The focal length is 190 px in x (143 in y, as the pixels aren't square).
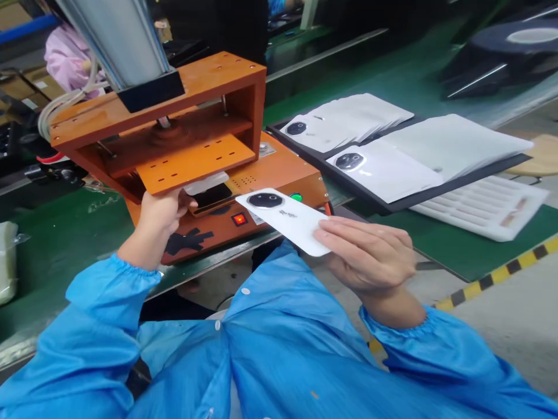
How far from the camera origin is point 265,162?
40.7 cm

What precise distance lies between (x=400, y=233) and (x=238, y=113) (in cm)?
31.3

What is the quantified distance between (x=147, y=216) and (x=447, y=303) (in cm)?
143.1

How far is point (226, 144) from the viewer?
0.269m

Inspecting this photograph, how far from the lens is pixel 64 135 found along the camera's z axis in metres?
0.144

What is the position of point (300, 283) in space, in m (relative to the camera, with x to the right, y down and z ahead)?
(0.049, 0.256, 0.539)

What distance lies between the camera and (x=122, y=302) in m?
0.168

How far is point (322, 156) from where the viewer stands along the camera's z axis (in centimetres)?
52.9

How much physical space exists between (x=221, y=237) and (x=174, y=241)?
90 mm

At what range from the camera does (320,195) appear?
427mm

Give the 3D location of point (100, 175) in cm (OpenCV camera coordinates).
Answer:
(-24.7, -6.7, 19.9)

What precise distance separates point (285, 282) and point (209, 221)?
320 mm

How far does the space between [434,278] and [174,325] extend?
119.1 centimetres

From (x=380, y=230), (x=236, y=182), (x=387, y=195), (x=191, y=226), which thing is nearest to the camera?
(x=380, y=230)

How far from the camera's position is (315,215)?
0.968 ft

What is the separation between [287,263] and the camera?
582mm

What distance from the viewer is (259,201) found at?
309 millimetres

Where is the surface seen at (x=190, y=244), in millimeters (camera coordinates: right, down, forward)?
(-159, 90, 319)

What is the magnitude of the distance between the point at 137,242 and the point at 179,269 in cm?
18.3

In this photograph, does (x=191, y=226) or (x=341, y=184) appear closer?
(x=191, y=226)

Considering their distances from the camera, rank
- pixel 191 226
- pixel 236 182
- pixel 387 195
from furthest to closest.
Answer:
pixel 387 195 > pixel 236 182 > pixel 191 226
